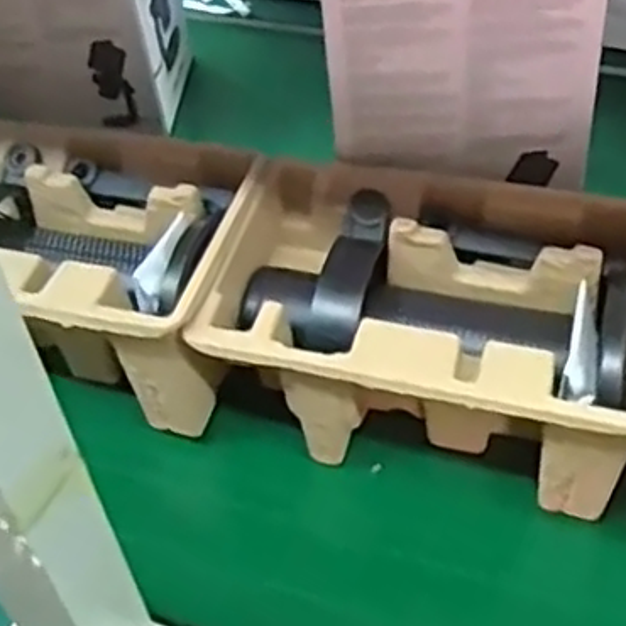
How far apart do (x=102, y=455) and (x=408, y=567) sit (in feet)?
0.606

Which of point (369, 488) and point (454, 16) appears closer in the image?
point (454, 16)

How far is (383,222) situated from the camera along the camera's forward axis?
0.514 m

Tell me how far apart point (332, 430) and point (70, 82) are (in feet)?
1.171

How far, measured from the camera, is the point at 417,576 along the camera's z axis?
542 mm

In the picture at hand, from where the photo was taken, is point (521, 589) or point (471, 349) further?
point (521, 589)

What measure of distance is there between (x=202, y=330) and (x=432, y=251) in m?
0.132

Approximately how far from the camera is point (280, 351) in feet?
1.518

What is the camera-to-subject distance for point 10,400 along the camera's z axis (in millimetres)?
317

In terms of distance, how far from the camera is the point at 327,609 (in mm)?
543

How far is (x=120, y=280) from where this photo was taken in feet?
1.617

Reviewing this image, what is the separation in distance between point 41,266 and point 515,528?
11.44 inches

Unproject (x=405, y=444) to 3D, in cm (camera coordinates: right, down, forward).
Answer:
(5.2, 7.2, 54.5)

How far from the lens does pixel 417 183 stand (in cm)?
53.1

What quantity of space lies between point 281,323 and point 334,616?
173mm

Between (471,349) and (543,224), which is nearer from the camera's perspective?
(471,349)

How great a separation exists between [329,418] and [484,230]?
136 millimetres

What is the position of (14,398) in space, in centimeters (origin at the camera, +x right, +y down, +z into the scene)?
(-9.8, 2.7, 31.8)

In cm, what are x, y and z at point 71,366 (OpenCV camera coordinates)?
(-14.6, 3.1, 58.7)

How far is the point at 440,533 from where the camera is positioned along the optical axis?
0.541m

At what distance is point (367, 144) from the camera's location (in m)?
0.544
